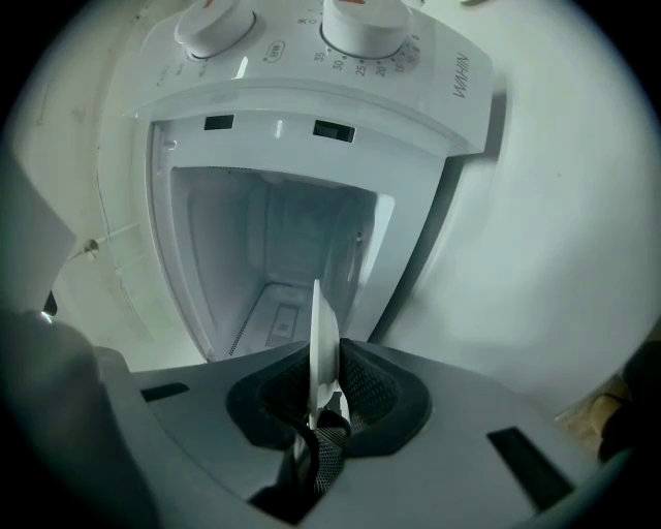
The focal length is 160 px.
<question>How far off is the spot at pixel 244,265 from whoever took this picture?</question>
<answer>That's 0.302 m.</answer>
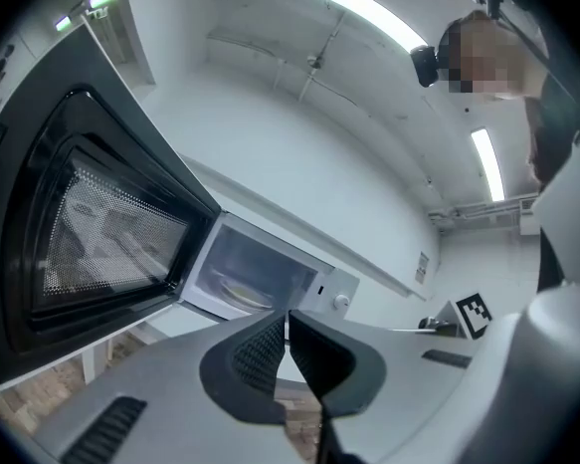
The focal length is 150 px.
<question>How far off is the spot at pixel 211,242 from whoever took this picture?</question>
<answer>That's 0.324 m.</answer>
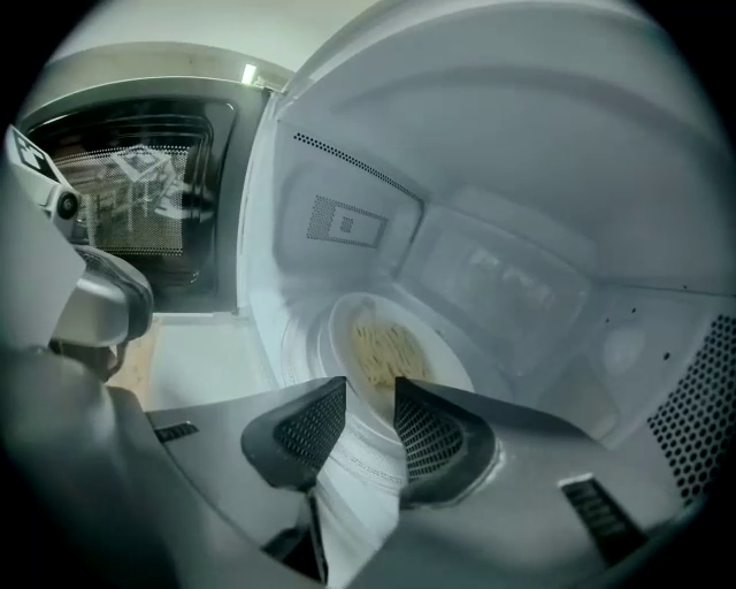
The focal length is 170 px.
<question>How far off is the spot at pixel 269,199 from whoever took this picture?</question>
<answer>That's 0.136 m.</answer>
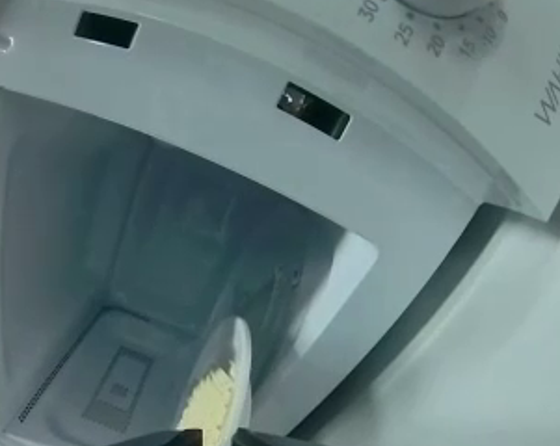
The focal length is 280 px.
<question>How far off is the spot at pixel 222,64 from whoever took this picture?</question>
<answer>That's 0.095 m.</answer>
